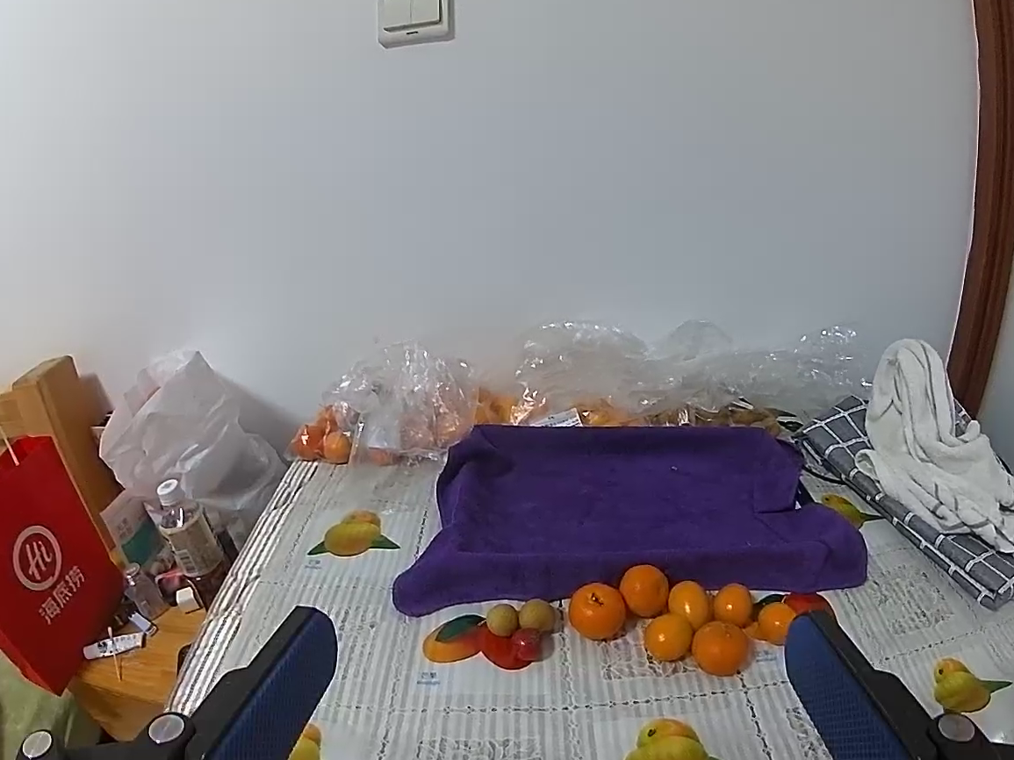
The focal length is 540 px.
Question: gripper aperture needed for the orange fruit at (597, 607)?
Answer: Around 4.1 centimeters.

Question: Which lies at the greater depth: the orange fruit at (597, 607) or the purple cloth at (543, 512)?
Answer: The purple cloth.

